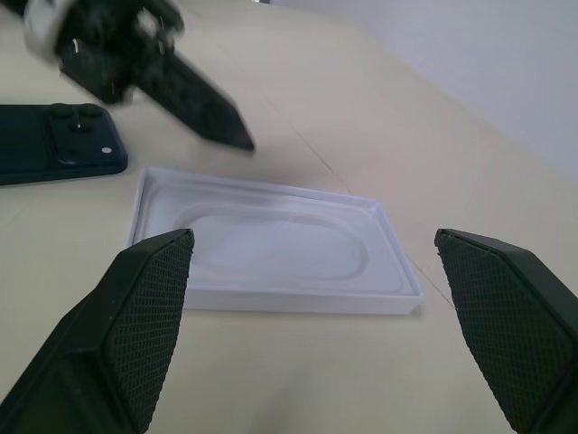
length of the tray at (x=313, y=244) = 18.0 cm
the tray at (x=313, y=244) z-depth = 24.2 cm
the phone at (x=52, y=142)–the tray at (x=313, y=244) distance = 19.2 cm
